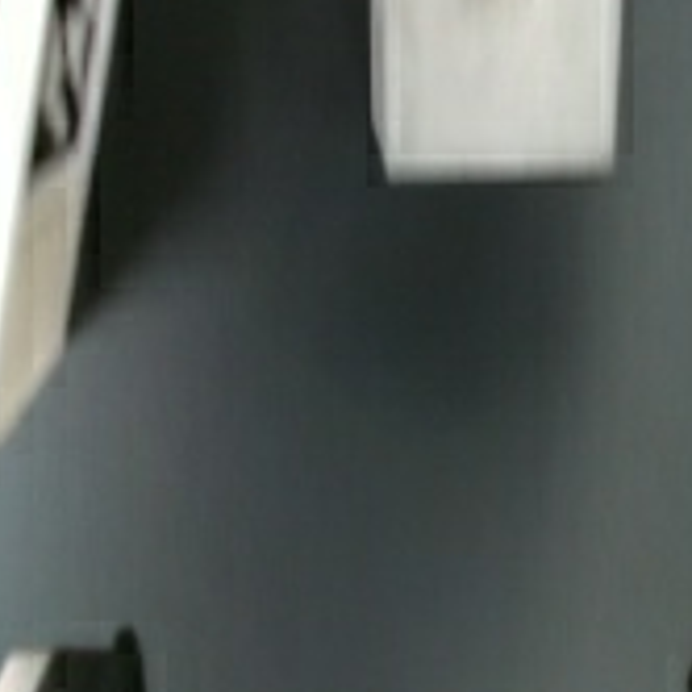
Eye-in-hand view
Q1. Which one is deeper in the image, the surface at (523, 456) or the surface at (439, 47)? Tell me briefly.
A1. Probably the surface at (523, 456).

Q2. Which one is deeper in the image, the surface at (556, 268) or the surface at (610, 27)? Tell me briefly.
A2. Probably the surface at (556, 268).

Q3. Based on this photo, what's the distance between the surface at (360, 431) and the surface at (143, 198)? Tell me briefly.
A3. approx 0.045 meters

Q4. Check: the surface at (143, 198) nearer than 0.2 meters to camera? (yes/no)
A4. yes

